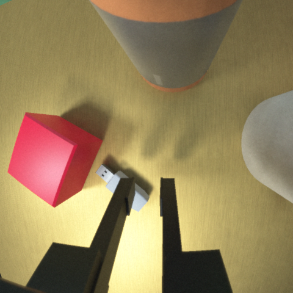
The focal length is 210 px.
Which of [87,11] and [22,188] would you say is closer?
[87,11]

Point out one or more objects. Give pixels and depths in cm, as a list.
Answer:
- cube (52, 157): 11.4 cm
- plug (114, 181): 14.3 cm

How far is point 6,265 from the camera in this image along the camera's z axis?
18.7 centimetres

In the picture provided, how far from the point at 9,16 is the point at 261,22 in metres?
0.25

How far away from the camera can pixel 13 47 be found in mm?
163

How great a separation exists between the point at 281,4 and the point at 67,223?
0.880ft

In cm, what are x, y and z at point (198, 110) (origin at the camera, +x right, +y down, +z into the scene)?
(3.6, -2.6, 14.3)

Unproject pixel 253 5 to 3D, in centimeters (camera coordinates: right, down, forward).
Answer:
(8.5, -11.8, 12.9)

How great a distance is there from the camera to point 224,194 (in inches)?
5.69

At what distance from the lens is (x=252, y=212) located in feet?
0.47

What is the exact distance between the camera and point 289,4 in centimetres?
12.3

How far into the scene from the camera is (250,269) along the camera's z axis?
5.73 inches

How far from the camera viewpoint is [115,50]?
0.487ft

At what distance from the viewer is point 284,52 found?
129 mm

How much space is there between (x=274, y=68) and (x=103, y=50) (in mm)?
134

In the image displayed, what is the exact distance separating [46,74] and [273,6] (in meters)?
0.20

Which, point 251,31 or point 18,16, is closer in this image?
point 251,31
